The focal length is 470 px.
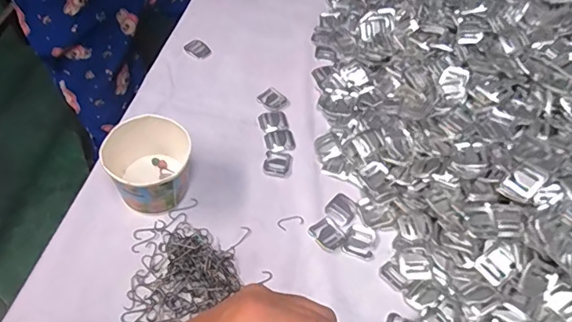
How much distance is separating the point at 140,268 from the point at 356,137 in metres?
0.29

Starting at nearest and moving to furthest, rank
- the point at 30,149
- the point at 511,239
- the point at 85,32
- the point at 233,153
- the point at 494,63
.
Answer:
1. the point at 511,239
2. the point at 233,153
3. the point at 494,63
4. the point at 85,32
5. the point at 30,149

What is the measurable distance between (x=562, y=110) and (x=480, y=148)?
0.405ft

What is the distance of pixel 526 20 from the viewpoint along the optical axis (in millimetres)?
660

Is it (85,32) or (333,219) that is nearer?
(333,219)

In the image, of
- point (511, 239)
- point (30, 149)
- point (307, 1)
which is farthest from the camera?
point (30, 149)

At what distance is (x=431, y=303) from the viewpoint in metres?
0.47

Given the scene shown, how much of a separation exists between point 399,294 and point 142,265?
0.26 meters

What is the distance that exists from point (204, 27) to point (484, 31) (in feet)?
1.25

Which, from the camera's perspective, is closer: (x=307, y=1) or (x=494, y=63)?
(x=494, y=63)

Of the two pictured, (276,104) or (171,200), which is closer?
(171,200)

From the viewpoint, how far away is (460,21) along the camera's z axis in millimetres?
668

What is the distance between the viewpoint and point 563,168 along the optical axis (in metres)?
0.52

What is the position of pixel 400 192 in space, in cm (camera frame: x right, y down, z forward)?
(12.1, 3.3, 53.5)

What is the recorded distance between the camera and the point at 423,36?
0.67m

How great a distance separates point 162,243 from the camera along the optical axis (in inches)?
19.30

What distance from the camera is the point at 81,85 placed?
0.90 meters

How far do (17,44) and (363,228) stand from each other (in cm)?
168.4

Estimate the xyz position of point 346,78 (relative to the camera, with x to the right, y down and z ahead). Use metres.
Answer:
(0.077, -0.111, 0.647)

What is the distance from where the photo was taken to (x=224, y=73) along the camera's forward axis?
64.6cm

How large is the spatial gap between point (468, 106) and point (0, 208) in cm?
130.1

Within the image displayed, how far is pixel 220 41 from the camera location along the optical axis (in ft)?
2.25

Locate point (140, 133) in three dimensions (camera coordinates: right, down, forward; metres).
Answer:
(-0.165, -0.032, 0.508)
